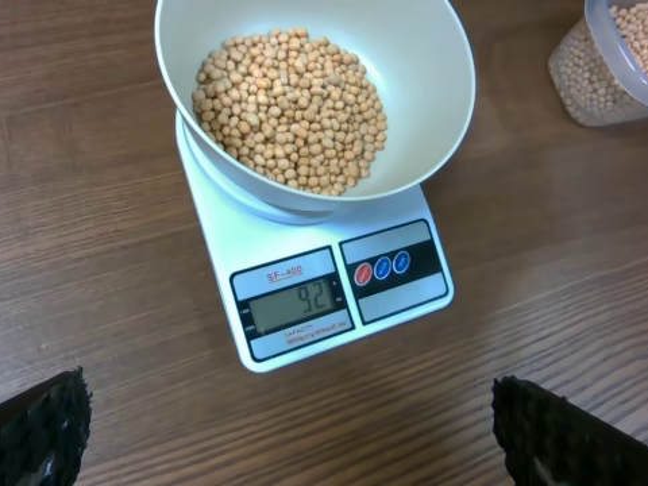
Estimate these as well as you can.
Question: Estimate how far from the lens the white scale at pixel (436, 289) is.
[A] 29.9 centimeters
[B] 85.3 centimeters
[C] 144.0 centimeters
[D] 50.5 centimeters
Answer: A

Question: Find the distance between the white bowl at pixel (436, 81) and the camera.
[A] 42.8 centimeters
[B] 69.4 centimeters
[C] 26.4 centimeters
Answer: C

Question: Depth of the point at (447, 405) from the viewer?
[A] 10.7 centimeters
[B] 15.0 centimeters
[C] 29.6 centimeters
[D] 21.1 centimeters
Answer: C

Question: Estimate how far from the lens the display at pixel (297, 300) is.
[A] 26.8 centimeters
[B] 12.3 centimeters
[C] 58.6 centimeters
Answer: A

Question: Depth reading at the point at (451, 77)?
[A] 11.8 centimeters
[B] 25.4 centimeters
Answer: B

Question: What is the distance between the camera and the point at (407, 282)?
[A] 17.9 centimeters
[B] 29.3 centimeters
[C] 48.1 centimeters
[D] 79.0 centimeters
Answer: B

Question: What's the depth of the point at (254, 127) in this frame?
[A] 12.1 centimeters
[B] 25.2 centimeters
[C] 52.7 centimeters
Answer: B

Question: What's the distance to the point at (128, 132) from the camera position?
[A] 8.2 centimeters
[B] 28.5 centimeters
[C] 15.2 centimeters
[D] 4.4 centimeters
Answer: B

